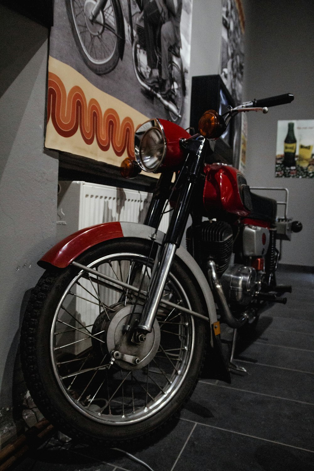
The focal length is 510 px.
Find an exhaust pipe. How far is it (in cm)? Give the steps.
Pixel: (223, 299)
Opposite edges: (207, 262), (237, 328)
Size in the image = √((237 - 207)² + (328 - 262)²) = 72 px
Physical size ≈ 26.4 cm
Distance from the camera = focal length · physical size / size in the image = 510 · 26.4 / 72 = 187.0 cm
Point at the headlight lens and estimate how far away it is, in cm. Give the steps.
Pixel: (150, 145)
Opposite edges: (148, 171), (151, 119)
Size in the image = √((151 - 148)² + (171 - 119)²) = 52 px
Physical size ≈ 16.1 cm
Distance from the camera = focal length · physical size / size in the image = 510 · 16.1 / 52 = 157.9 cm
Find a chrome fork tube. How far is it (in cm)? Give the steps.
Pixel: (156, 288)
Opposite edges: (143, 330), (170, 244)
Size in the image = √((170 - 143)² + (330 - 244)²) = 90 px
Physical size ≈ 25.7 cm
Distance from the camera = focal length · physical size / size in the image = 510 · 25.7 / 90 = 145.6 cm
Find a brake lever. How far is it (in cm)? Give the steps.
Pixel: (242, 110)
Opposite edges: (222, 116), (266, 106)
Size in the image = √((266 - 222)² + (116 - 106)²) = 45 px
Physical size ≈ 14.3 cm
Distance from the camera = focal length · physical size / size in the image = 510 · 14.3 / 45 = 162.1 cm
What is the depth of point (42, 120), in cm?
155.8
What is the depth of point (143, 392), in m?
1.779
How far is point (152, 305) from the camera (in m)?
1.428
